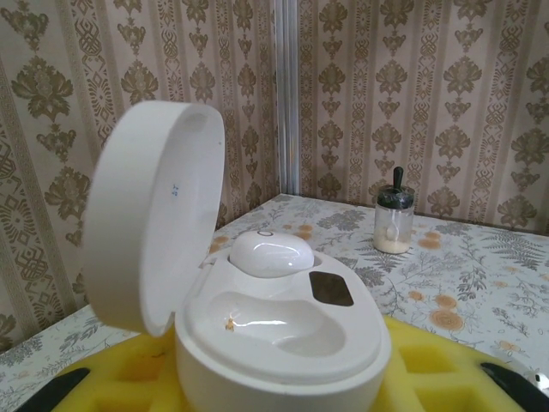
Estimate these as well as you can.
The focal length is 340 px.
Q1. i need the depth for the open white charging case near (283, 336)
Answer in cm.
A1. Approx. 5.8 centimetres.

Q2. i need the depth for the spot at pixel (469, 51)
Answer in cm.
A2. Approx. 65.0 centimetres.

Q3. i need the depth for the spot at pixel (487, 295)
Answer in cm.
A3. Approx. 47.1 centimetres.

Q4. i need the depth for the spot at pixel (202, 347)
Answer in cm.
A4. Approx. 5.1 centimetres.

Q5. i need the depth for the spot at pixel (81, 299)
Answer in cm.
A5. Approx. 48.7 centimetres.

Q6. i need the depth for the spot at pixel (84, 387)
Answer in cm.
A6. Approx. 5.5 centimetres.

